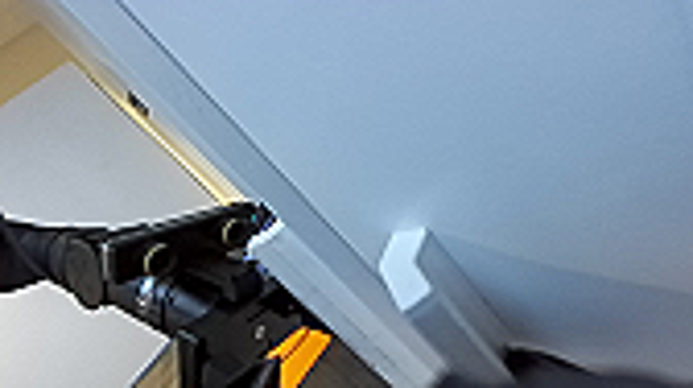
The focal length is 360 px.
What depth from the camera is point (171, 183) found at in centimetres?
205.5

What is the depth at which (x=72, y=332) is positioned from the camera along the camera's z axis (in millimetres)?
1768

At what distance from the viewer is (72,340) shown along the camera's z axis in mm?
1765

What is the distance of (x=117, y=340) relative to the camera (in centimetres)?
186.5

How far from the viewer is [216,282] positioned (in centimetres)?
23.1

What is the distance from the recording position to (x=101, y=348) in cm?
182.5

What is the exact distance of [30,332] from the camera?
168.8 centimetres

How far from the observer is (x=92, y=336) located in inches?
71.34
